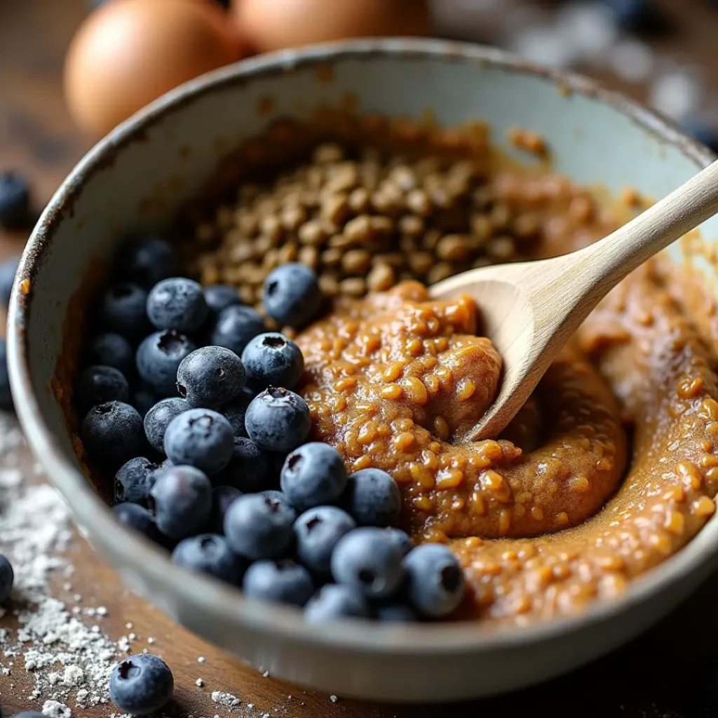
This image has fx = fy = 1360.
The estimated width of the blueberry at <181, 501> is 1.5 cm.
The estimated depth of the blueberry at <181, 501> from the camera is 28.1 cm.
